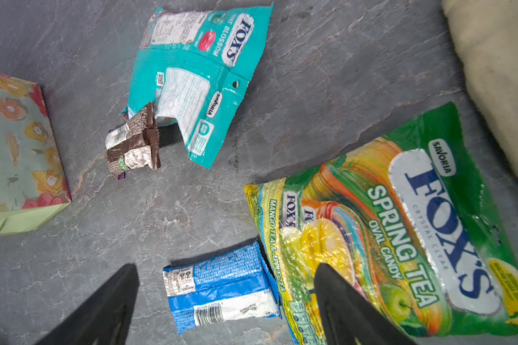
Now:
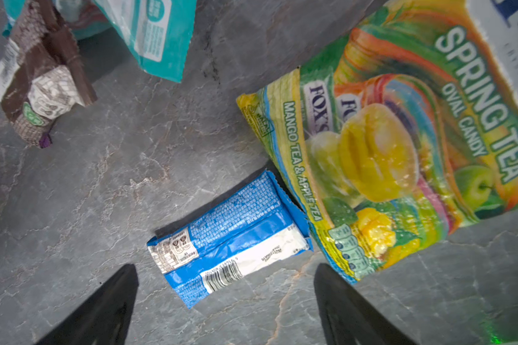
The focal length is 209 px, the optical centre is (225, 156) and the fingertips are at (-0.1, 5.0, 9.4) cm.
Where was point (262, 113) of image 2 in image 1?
[256, 200]
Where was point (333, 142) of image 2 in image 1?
[297, 236]
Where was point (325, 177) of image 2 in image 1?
[290, 259]
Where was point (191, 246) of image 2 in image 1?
[192, 281]
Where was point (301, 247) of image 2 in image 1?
[272, 312]
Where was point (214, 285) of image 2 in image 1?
[201, 320]
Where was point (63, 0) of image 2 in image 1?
[159, 116]
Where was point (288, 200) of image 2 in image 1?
[267, 269]
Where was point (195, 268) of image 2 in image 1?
[191, 300]
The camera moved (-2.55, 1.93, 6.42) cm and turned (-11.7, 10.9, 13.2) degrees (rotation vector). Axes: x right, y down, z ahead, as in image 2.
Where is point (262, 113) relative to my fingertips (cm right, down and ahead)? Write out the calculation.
Match in image 1: (256, 200)
Lens distortion: small
Without the rotation = (256, 200) rotated by (11.7, -10.9, -13.2) degrees = (220, 153)
Disparity in x = 220 - 262 = -42 px
Pixels from centre = 220 - 225 = -5 px
Depth = (focal length * move right - pixels from centre * move ahead) / disparity = (209 * (-2.55) - (-5) * 6.42) / (-42) = (-532.95 - (-32.1)) / (-42) = -500.85 / (-42) = 11.9 cm
Right of the camera = (x - centre x) * depth / focal length = (262 - 225) * 11.9 / 209 = 2.1 cm
Down from the camera = (y - centre y) * depth / focal length = (113 - 156) * 11.9 / 209 = -2.4 cm
From the fingertips = (right, down, depth) - fingertips = (2.1, -2.4, 11.9) - (-0.1, 5.0, 9.4) = (2.2, -7.4, 2.5) cm
Between the fingers? no
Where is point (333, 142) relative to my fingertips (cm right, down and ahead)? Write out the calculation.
Match in image 1: (297, 236)
Lens distortion: small
Without the rotation = (297, 236) rotated by (11.7, -10.9, -13.2) degrees = (263, 175)
Disparity in x = 263 - 333 = -70 px
Pixels from centre = 263 - 225 = 38 px
Depth = (focal length * move right - pixels from centre * move ahead) / disparity = (209 * (-2.55) - 38 * 6.42) / (-70) = (-532.95 - 243.96) / (-70) = -776.91 / (-70) = 11.1 cm
Right of the camera = (x - centre x) * depth / focal length = (333 - 225) * 11.1 / 209 = 5.7 cm
Down from the camera = (y - centre y) * depth / focal length = (142 - 156) * 11.1 / 209 = -0.7 cm
From the fingertips = (right, down, depth) - fingertips = (5.7, -0.7, 11.1) - (-0.1, 5.0, 9.4) = (5.8, -5.7, 1.7) cm
Between the fingers? no
